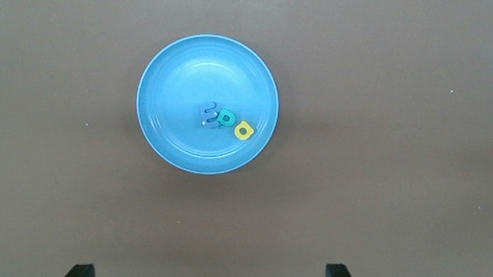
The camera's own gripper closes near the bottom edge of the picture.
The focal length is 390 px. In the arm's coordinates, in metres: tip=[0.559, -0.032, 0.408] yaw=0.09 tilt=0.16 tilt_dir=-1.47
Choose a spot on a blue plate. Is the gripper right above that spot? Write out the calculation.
Blue plate: at (200, 70)
Where the gripper would land: (228, 100)
Offset right in the image: about -0.038 m
Offset up in the image: about 0.044 m
Image right, in the arm's axes = (cos(yaw), sin(yaw)) = (cos(0.09), sin(0.09)) = (0.996, 0.090)
Image up, in the arm's axes = (-sin(yaw), cos(yaw)) = (-0.090, 0.996)
Move = offset right * image right + offset up * image up = -0.038 * (0.996, 0.090) + 0.044 * (-0.090, 0.996) = (-0.042, 0.040) m
Target = tip + move = (0.559, -0.032) + (-0.042, 0.040) = (0.517, 0.008) m
Distance to move = sqrt((-0.042)^2 + 0.040^2) = 0.058 m
Lined up (within 0.02 m)? 0.058 >= 0.02, so no
